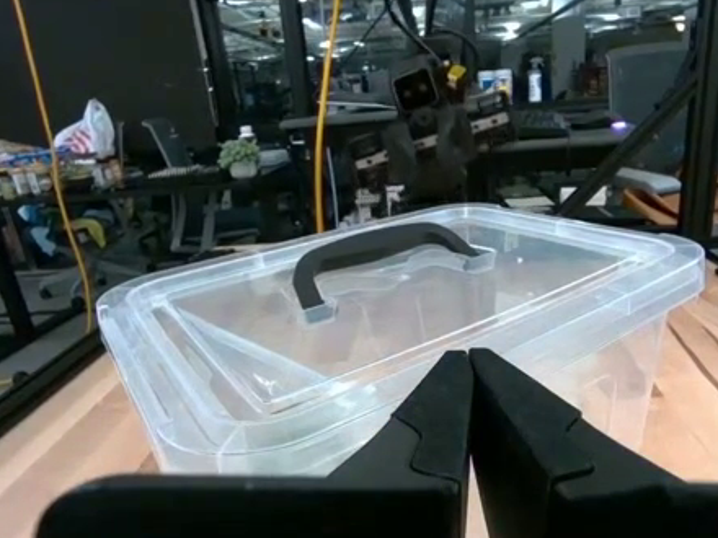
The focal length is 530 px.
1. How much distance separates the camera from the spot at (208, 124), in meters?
3.536 meters
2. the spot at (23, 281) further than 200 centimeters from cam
yes
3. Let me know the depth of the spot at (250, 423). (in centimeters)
14.4 centimeters
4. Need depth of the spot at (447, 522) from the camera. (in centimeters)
3.5 centimeters
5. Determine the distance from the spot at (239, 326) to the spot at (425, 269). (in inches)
4.1 inches
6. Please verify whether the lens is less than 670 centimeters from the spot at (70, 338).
yes
